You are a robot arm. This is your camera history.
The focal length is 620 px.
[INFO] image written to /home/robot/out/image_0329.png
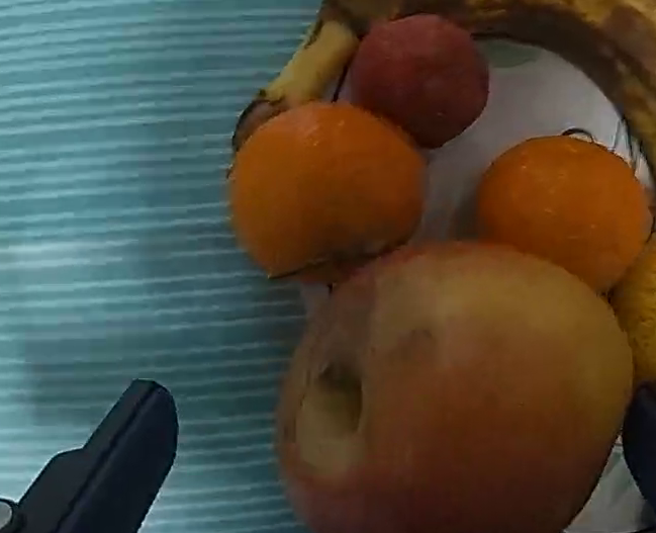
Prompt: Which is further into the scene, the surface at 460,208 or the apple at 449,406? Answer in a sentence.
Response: The more distant is the surface at 460,208.

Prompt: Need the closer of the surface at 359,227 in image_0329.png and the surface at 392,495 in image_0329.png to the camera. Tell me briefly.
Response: Should be the surface at 392,495 in image_0329.png.

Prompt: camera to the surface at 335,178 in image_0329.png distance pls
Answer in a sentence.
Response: It's roughly 11.6 centimetres from the lens.

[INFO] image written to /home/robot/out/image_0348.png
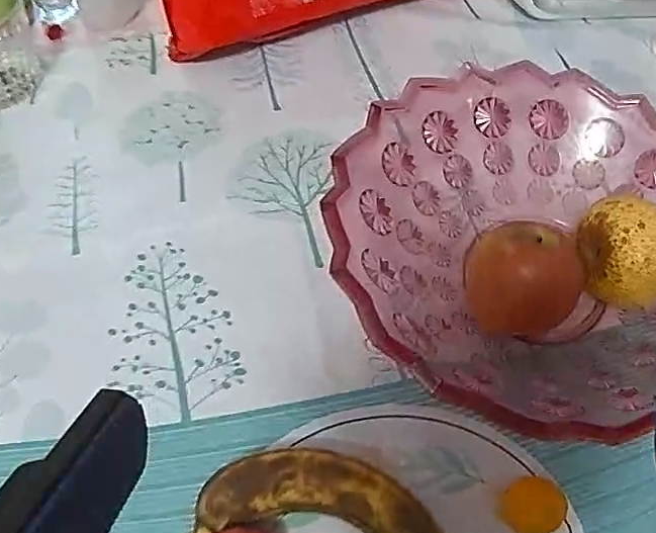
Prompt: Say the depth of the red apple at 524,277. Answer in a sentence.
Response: It's 33.2 centimetres away.

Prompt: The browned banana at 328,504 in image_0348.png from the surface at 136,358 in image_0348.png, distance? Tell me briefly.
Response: Around 15.0 centimetres.

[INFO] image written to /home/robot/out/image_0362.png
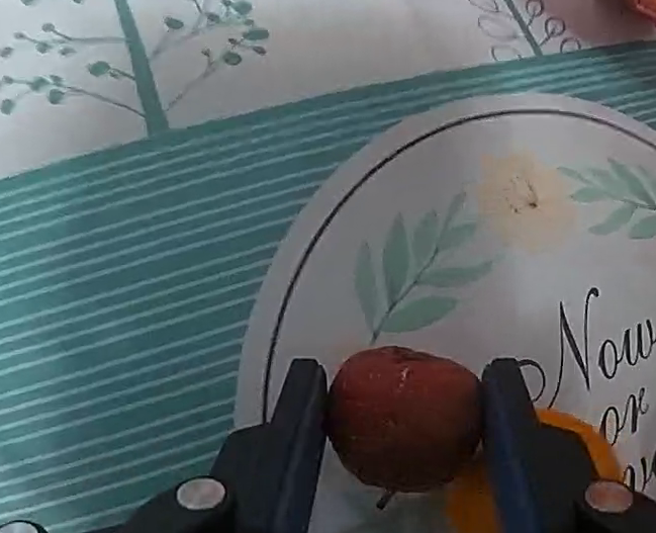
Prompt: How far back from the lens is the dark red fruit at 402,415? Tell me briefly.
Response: Somewhere near 11.3 centimetres.

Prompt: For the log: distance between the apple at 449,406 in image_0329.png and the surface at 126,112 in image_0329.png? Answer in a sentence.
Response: They're about 10.6 centimetres apart.

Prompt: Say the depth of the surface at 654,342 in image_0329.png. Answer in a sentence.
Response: It's roughly 12.3 centimetres from the lens.

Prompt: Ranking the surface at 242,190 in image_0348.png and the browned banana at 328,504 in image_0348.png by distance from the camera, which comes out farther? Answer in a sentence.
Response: The surface at 242,190 in image_0348.png is further away.

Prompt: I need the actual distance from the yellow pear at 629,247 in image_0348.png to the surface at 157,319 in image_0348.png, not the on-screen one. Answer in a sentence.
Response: My estimate is 29.1 centimetres.

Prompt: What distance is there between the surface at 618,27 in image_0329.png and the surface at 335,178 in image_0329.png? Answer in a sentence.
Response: The distance is about 9.1 centimetres.

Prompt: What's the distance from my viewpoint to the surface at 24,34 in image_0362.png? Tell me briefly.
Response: Around 16.3 centimetres.

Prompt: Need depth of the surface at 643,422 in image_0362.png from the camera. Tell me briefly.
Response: Depth: 16.5 centimetres.

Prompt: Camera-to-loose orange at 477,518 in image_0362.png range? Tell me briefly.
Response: Depth: 12.0 centimetres.

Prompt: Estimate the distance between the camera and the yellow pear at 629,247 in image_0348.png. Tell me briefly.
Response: 33.1 centimetres or so.

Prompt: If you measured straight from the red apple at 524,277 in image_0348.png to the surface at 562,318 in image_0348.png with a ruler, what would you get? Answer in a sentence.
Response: It's about 3.4 centimetres.

